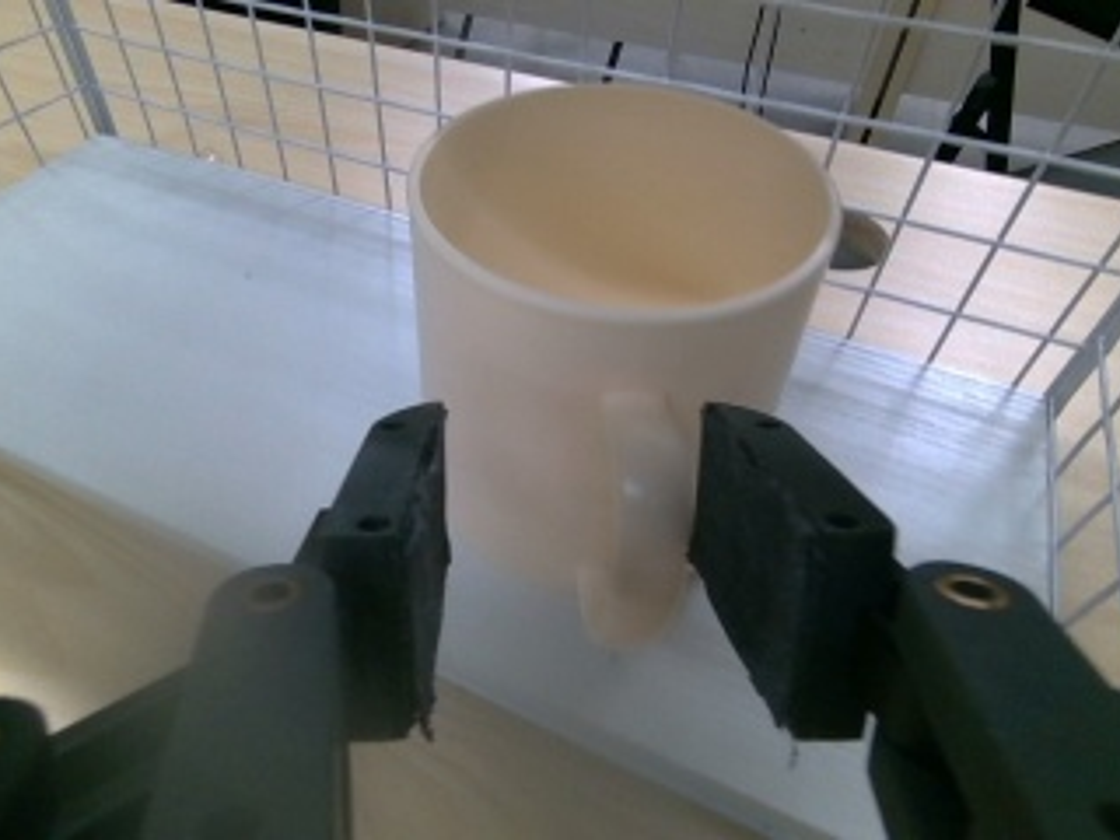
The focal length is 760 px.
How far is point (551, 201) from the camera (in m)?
0.184
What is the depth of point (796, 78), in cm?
168.3
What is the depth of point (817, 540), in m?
0.072
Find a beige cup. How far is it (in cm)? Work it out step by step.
Position in the image: (628, 218)
Opposite edges: (494, 562), (665, 92)
Apparent size = √((665 - 494)² + (562 - 92)²) = 500 px
Real size ≈ 11.4 cm
Distance from the camera = focal length · real size / apparent size = 760 · 11.4 / 500 = 17.3 cm
